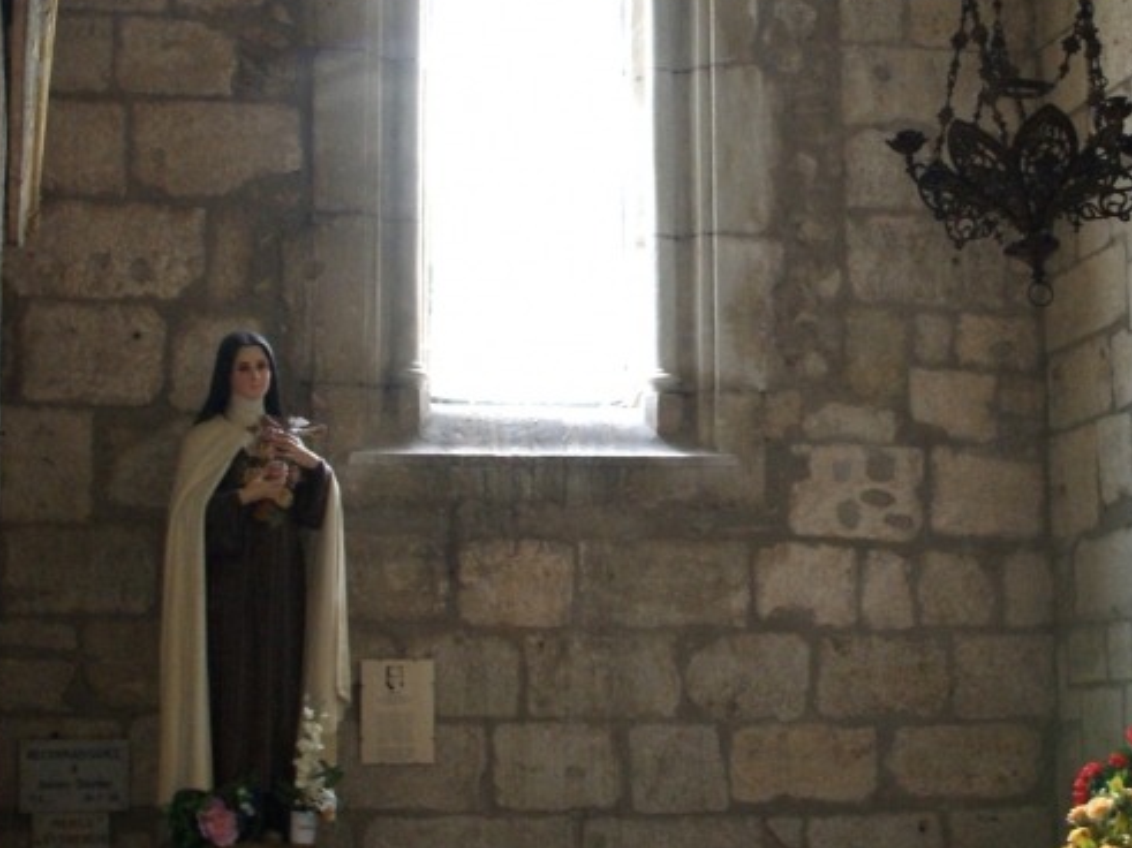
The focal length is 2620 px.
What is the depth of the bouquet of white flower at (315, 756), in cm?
657.8
